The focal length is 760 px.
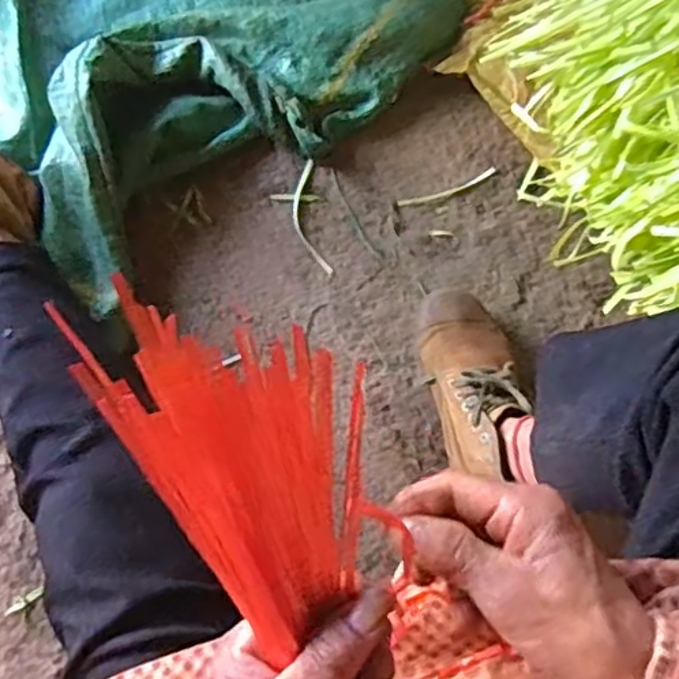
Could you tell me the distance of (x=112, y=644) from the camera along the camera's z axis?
50.5 centimetres

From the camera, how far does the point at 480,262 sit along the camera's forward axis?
0.801 metres

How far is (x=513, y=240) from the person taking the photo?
812 mm

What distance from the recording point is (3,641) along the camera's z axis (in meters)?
0.723

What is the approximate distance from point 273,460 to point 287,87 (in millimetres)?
588

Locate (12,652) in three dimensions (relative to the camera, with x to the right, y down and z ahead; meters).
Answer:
(-0.296, 0.279, 0.715)

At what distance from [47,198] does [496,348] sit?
47.3 centimetres

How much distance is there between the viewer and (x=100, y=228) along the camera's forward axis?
75.3 cm

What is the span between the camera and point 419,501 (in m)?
0.361

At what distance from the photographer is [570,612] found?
0.318 metres

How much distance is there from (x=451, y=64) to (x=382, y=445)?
420 millimetres

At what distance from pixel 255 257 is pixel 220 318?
7.5 cm

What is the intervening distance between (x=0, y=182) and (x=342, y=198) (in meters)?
0.342

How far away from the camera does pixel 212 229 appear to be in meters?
0.793

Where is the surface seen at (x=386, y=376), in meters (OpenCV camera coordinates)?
(0.047, 0.033, 0.770)

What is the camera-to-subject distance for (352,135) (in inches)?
32.26

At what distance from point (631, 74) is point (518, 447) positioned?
0.308m

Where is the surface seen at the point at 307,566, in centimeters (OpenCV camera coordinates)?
(-1.4, 9.4, 33.1)
